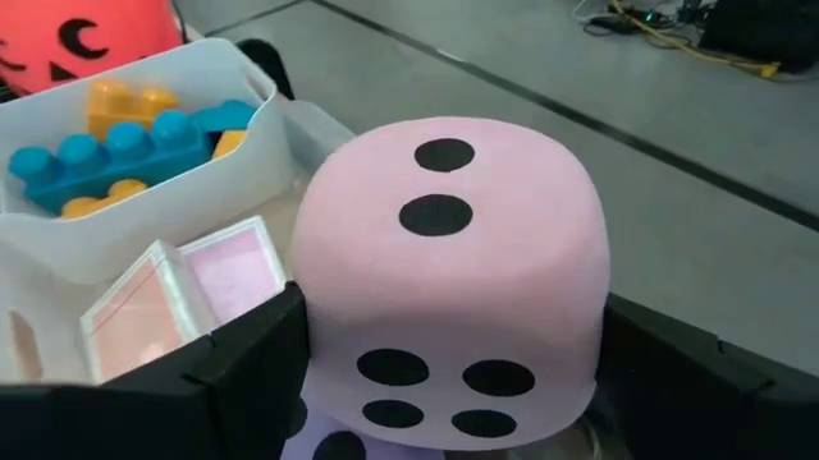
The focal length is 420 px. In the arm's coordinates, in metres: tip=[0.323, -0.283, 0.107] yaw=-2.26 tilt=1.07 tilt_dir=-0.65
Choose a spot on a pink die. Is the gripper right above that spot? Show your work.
Pink die: pixel (451, 247)
Where the gripper would land: (450, 303)
Gap right in the image ≈ 0.000 m
Gap up in the image ≈ -0.004 m
Image right, in the arm's axes = (cos(yaw), sin(yaw)) = (cos(-2.26), sin(-2.26)) = (-0.636, -0.772)
Image up, in the arm's axes = (-sin(yaw), cos(yaw)) = (0.772, -0.636)
Move = gap right × image right + gap up × image up = 0.000 × (-0.636, -0.772) + (-0.004) × (0.772, -0.636) = (-0.003, 0.003) m
Goal = tip + move = (0.323, -0.283) + (-0.003, 0.003) = (0.320, -0.280) m
Distance to move = √((-0.003)² + 0.003²) = 0.004 m
Lined up (within 0.02 m)? 0.004 < 0.02, so yes
